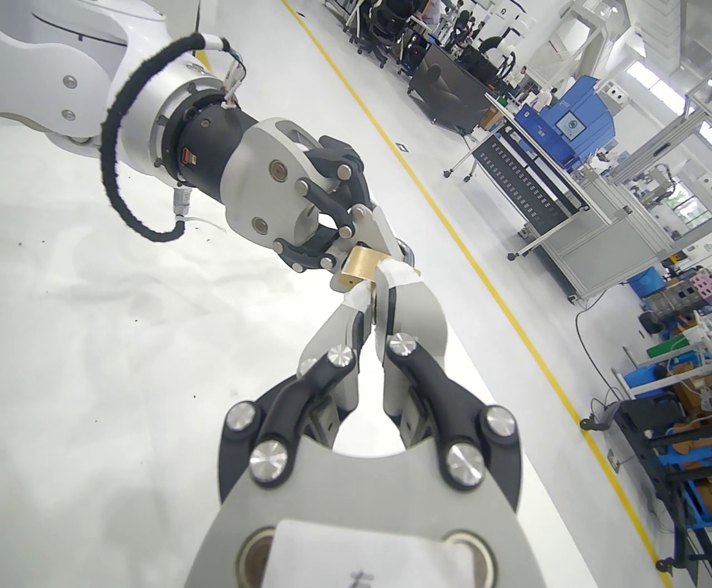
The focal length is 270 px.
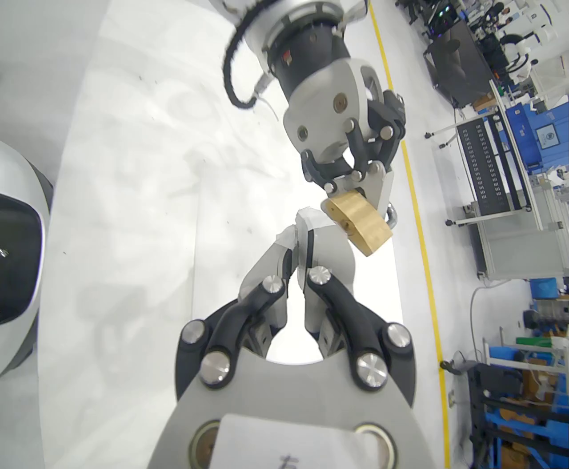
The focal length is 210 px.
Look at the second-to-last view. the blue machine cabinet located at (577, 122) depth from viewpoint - 4.10 metres
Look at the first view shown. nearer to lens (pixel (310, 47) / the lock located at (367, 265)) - the lock located at (367, 265)
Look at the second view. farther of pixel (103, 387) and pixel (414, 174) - pixel (414, 174)
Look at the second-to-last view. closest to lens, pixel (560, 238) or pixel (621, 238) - pixel (621, 238)
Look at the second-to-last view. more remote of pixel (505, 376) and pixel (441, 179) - pixel (441, 179)
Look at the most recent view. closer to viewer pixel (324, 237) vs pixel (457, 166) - pixel (324, 237)
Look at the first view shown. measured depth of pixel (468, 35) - 3.45 metres
